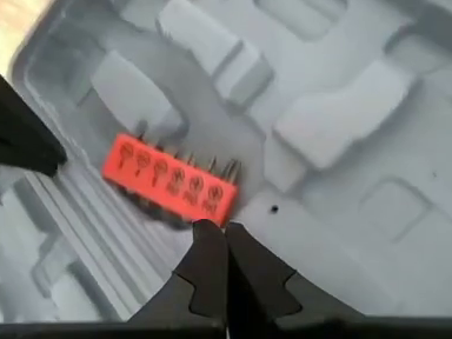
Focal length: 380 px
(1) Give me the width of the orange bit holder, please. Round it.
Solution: 2 cm.
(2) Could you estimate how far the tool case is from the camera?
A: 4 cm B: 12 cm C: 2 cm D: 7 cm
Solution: B
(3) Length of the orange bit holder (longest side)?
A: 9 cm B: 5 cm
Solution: B
